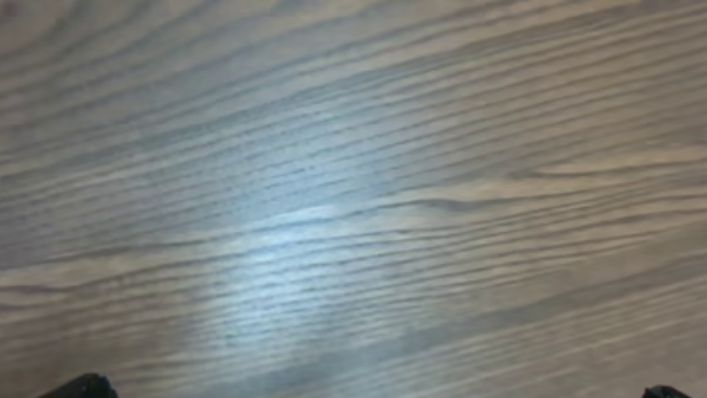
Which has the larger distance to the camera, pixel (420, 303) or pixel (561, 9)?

Pixel (561, 9)

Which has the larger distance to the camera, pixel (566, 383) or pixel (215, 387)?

Pixel (566, 383)

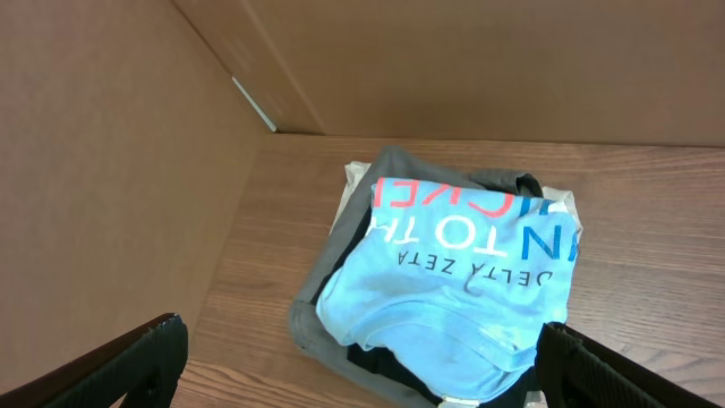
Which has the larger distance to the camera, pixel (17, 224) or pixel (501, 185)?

Pixel (501, 185)

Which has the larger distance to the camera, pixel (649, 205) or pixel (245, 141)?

Pixel (245, 141)

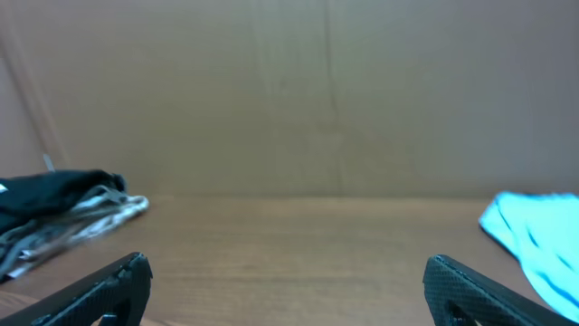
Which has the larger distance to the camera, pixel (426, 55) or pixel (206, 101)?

Pixel (206, 101)

